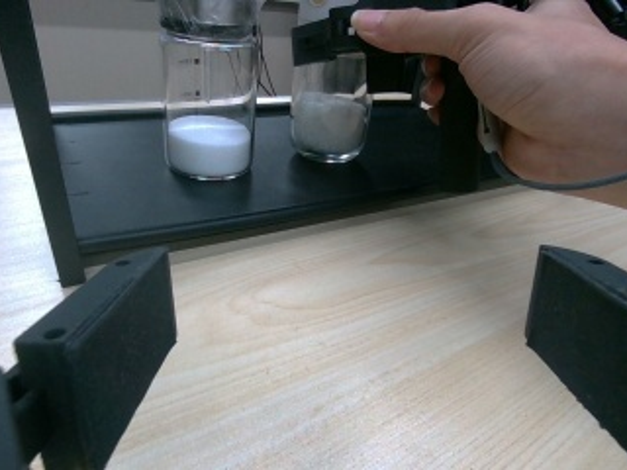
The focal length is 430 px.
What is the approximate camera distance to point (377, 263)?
0.235m

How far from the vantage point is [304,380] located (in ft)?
0.527

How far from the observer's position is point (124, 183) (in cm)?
26.2

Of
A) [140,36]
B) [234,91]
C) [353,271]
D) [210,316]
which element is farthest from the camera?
[140,36]

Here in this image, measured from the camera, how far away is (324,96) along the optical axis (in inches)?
11.43

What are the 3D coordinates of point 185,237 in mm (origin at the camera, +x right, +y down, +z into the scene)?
(-65, 2, 216)

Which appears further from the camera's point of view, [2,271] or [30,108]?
[2,271]

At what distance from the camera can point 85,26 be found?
4.400 ft

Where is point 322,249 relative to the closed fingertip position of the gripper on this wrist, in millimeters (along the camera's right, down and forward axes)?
(-5, 1, 127)

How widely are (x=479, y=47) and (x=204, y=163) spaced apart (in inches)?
6.63

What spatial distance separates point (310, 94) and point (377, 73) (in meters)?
0.047

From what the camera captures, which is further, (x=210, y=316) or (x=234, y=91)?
(x=234, y=91)

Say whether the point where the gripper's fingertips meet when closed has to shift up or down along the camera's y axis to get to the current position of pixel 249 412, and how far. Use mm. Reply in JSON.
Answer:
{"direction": "down", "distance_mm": 54}

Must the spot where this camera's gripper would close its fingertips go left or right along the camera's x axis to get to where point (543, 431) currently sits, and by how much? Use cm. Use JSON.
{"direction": "right", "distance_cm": 7.3}

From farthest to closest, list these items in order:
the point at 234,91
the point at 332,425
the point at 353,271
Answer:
the point at 234,91 > the point at 353,271 > the point at 332,425

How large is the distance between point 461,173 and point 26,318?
23.4 cm

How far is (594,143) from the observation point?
0.526 feet

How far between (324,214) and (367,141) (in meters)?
0.145

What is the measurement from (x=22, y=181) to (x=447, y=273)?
268 mm

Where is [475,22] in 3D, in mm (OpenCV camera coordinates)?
(68, -90, 178)

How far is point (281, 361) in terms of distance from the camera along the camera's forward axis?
0.550ft

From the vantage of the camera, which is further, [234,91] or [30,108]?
[234,91]

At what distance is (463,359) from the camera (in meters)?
0.179

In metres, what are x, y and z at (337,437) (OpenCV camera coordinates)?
(0.008, 0.068, 0.142)

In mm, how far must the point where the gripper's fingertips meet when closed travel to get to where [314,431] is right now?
66

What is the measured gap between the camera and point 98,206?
23.5 cm

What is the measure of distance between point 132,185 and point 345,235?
134 millimetres
